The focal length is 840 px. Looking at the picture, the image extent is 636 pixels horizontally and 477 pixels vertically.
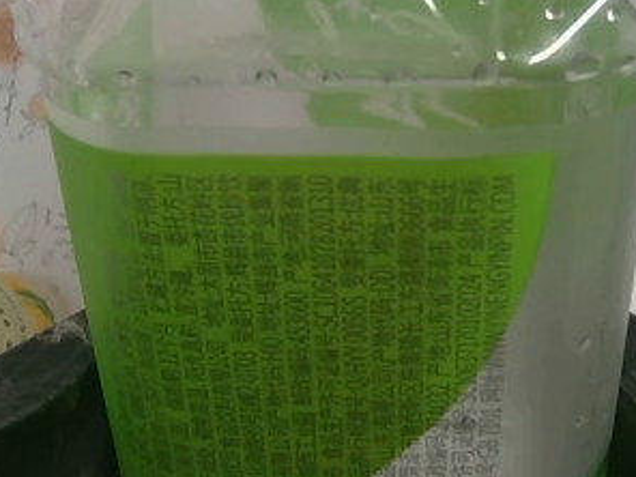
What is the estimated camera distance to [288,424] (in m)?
0.073

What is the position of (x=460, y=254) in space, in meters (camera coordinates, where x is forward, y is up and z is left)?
(0.063, -0.001, -0.011)

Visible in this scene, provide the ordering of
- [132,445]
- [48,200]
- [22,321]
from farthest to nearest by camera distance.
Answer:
[48,200] → [22,321] → [132,445]

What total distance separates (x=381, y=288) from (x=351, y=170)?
1.0 cm

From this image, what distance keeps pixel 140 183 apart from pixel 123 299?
0.49 inches

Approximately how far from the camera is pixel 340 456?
0.074m

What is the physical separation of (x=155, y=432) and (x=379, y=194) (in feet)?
0.109

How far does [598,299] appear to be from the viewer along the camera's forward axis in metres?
0.072

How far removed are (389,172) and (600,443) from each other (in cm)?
4.1

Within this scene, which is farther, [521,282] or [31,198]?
[31,198]

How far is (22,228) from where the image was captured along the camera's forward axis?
0.395 meters

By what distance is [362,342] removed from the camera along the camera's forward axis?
68 mm

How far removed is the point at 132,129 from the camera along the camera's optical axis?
0.063m

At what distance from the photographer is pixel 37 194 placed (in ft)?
1.292

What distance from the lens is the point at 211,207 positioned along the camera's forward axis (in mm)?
64

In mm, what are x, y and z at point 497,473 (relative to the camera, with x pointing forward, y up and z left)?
(74, -20, -16)

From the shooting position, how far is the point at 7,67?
40.4cm

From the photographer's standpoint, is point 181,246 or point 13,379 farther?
point 13,379

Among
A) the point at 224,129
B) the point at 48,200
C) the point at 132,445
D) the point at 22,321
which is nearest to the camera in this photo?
the point at 224,129

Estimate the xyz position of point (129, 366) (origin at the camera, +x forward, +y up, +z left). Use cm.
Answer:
(7.7, -1.1, 1.7)

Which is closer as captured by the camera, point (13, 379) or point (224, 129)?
point (224, 129)
